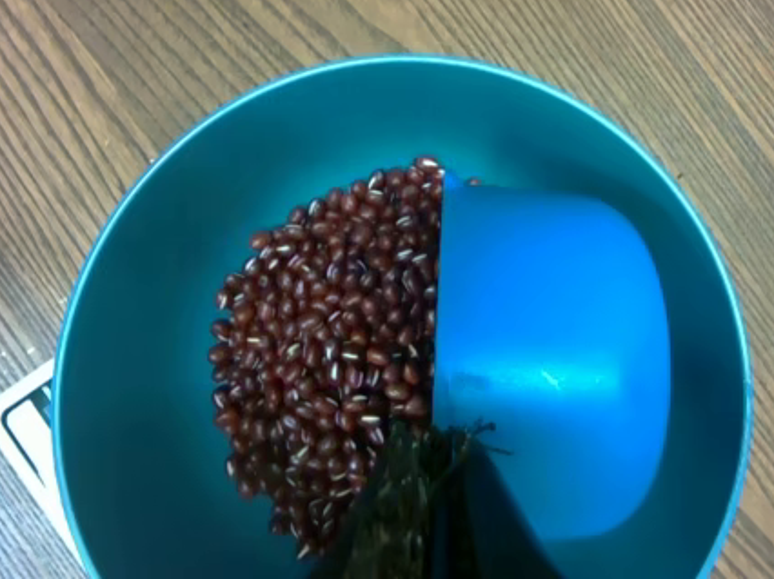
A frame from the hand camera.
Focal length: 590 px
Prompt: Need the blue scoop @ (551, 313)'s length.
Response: 72 mm

